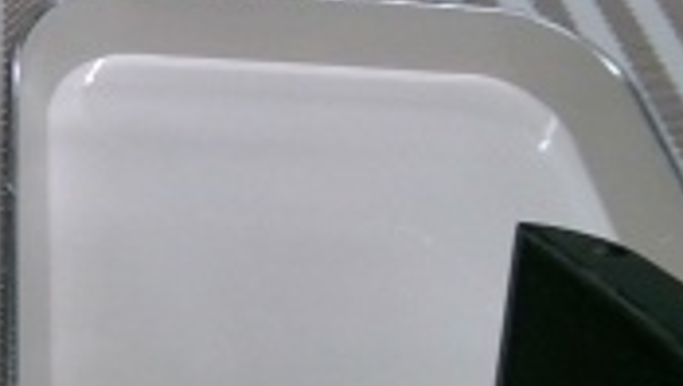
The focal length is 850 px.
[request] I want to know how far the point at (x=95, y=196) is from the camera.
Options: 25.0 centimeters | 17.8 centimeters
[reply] 17.8 centimeters
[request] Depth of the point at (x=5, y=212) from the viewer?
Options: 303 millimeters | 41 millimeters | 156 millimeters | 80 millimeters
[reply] 156 millimeters
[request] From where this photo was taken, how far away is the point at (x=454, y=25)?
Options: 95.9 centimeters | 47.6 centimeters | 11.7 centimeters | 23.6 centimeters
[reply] 23.6 centimeters
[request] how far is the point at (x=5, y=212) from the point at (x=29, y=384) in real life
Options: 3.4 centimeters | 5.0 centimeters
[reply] 3.4 centimeters
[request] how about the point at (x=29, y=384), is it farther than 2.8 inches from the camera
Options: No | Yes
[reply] Yes
